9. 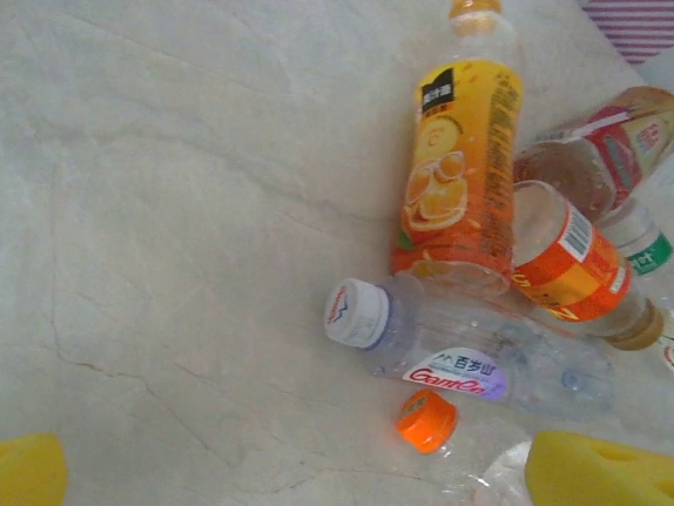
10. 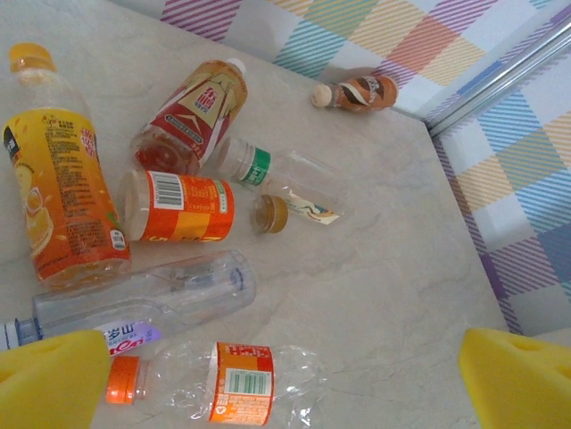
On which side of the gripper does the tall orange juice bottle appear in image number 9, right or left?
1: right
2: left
1
